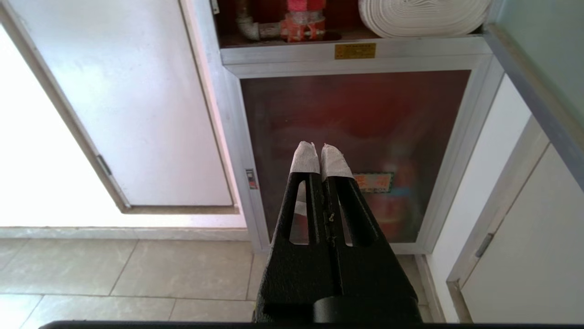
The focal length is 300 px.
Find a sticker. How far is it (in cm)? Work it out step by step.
Position in the image: (347, 50)
Endpoints: (334, 51), (375, 50)
Span in the image = sqrt((375 - 334)^2 + (51 - 50)^2) = 41 px
True span: about 9.0 cm
Distance from the camera = focal length * true span / span in the image = 300 * 9.0 / 41 = 65.9 cm
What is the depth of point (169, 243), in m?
1.443
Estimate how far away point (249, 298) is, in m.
1.221
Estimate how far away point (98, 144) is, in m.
1.161
